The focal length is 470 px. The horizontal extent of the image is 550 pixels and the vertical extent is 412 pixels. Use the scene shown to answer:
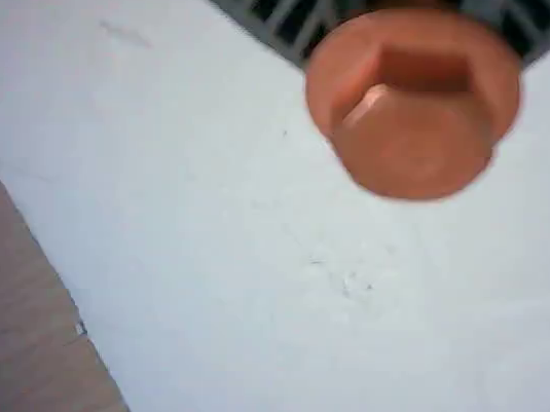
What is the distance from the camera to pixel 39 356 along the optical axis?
0.248 metres

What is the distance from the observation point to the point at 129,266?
26.6cm

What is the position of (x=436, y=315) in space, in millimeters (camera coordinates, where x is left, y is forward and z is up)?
(-110, 321, -74)

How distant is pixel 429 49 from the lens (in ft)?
0.241

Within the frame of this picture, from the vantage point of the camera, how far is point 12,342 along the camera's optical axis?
24.6 centimetres

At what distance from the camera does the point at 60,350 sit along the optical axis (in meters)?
0.250

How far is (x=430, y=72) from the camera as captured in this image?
0.074 metres

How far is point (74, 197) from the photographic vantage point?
0.861 feet

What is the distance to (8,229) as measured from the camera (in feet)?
0.828

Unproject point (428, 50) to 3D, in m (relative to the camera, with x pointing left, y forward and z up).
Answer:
(-0.024, 0.074, 0.025)

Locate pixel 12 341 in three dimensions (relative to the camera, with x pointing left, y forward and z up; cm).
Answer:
(13.4, 24.6, -6.9)

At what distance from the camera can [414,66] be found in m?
0.074
